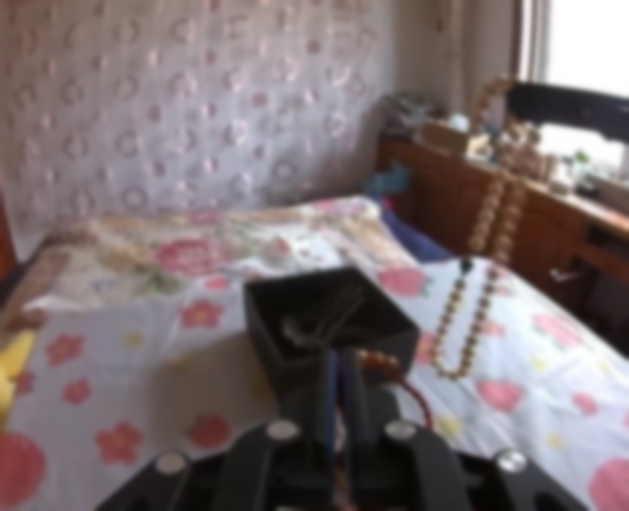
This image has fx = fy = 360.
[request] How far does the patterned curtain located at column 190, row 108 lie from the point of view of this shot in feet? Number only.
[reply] 6.0
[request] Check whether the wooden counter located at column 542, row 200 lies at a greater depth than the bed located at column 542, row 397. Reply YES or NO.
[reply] YES
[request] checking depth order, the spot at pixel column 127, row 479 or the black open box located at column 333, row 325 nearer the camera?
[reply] spot at pixel column 127, row 479
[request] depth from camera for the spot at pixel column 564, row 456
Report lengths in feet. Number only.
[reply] 0.7
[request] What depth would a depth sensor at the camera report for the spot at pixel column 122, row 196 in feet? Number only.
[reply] 6.1
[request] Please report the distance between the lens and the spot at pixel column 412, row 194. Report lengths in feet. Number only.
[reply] 6.7
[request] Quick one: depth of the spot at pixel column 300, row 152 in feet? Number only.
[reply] 7.1
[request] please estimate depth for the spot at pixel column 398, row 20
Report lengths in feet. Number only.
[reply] 6.5
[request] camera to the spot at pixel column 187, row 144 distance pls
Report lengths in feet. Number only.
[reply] 6.2
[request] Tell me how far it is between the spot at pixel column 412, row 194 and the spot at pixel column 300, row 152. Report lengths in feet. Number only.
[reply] 2.4
